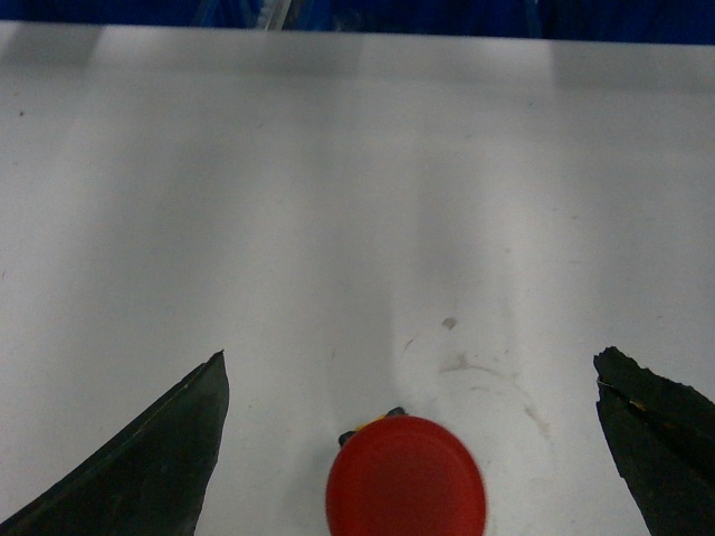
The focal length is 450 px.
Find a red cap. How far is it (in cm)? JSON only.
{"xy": [407, 478], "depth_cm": 10.6}
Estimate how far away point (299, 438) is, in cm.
17.4
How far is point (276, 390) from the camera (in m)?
0.182
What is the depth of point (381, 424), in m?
0.110
